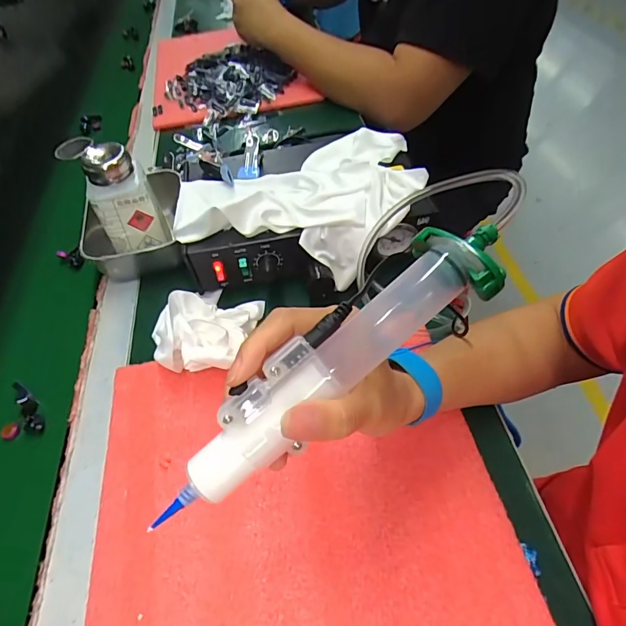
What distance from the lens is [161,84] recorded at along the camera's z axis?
695 millimetres

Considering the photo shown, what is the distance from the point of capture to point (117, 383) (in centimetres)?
35.9

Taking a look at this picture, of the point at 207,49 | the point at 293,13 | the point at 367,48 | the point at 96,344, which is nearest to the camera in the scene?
the point at 96,344

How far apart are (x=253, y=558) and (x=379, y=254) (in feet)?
0.919

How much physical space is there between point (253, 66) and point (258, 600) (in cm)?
68.3

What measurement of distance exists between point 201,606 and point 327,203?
0.318 metres

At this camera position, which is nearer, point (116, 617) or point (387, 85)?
point (116, 617)

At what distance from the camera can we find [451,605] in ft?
0.831

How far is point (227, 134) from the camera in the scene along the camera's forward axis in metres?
0.595

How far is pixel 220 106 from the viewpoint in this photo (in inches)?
24.95

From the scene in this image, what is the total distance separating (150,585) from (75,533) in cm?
7.6

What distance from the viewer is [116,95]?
83.9 cm

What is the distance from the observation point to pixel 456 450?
0.309 meters

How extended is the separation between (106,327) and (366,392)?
30.6 centimetres

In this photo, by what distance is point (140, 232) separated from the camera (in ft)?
1.343

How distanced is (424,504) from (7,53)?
40.73 inches

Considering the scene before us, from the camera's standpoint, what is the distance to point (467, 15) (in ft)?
1.610

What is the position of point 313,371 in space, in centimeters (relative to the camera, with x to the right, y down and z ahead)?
(0.0, 2.7, 19.7)

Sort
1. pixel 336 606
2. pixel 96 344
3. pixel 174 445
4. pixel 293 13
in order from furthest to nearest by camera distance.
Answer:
1. pixel 293 13
2. pixel 96 344
3. pixel 174 445
4. pixel 336 606

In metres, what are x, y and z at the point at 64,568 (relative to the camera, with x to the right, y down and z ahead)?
(-0.166, 0.171, 0.290)

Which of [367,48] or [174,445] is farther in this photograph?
[367,48]

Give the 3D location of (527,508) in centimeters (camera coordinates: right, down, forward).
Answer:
(14.4, 13.2, 29.2)

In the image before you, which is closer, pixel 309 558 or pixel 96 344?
pixel 309 558
